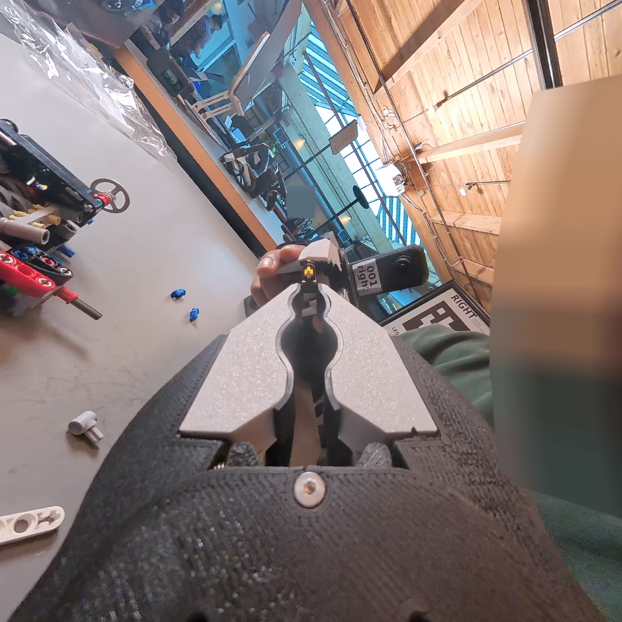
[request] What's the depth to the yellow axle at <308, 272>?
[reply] ~15.1 cm
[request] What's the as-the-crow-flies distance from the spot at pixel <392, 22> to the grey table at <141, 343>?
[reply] ~531.3 cm
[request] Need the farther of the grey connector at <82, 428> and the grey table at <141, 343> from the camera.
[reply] the grey table
